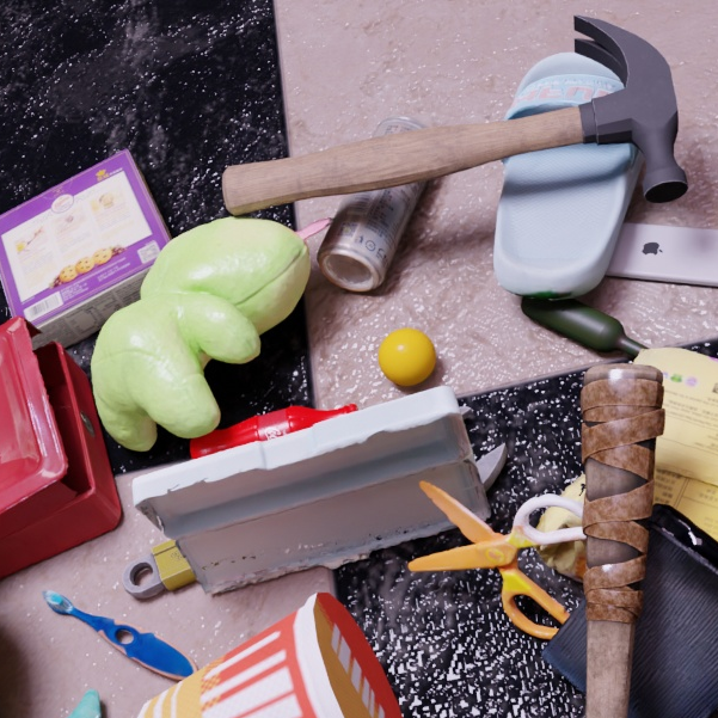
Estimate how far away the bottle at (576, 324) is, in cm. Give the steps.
Opposite edges: (523, 297), (639, 354)
Physical span ~ 8.7 cm
Span in the image = sqrt((639 - 523)**2 + (354 - 297)**2) = 129 px
Focal length ~ 1100 px
Depth = focal length * physical span / span in the image = 1100 * 8.7 / 129 = 74.2 cm
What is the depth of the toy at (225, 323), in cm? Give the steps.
Opposite edges: (263, 219), (116, 442)
Physical span ~ 19.4 cm
Span in the image = sqrt((263 - 116)**2 + (442 - 219)**2) = 267 px
Depth = focal length * physical span / span in the image = 1100 * 19.4 / 267 = 79.9 cm
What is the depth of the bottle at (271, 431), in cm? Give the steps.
Opposite edges: (189, 450), (353, 403)
Physical span ~ 11.9 cm
Span in the image = sqrt((353 - 189)**2 + (450 - 403)**2) = 171 px
Depth = focal length * physical span / span in the image = 1100 * 11.9 / 171 = 76.5 cm
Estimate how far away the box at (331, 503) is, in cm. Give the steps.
Opposite edges: (135, 510), (464, 410)
Physical span ~ 21.1 cm
Span in the image = sqrt((464 - 135)**2 + (510 - 410)**2) = 344 px
Depth = focal length * physical span / span in the image = 1100 * 21.1 / 344 = 67.5 cm
